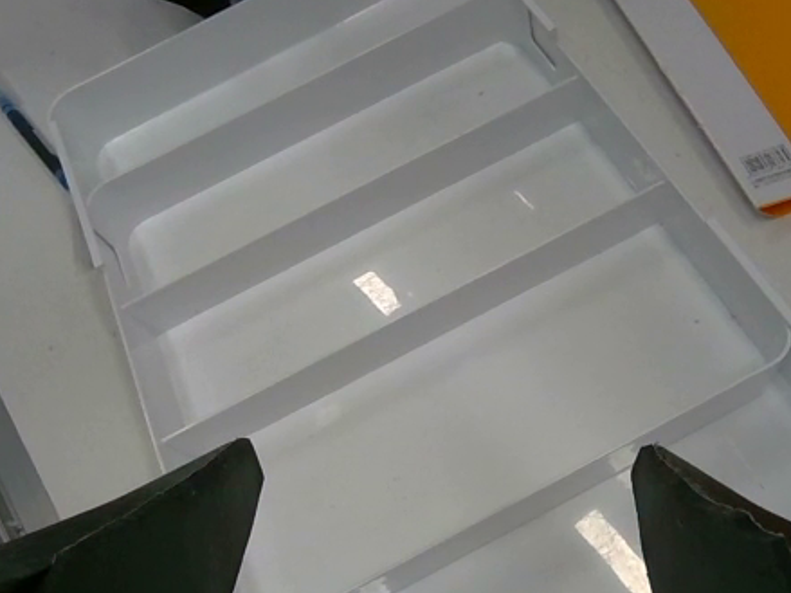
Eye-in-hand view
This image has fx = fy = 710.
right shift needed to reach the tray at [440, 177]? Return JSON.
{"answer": false}
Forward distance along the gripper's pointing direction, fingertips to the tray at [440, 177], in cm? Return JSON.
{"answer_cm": 24.2}
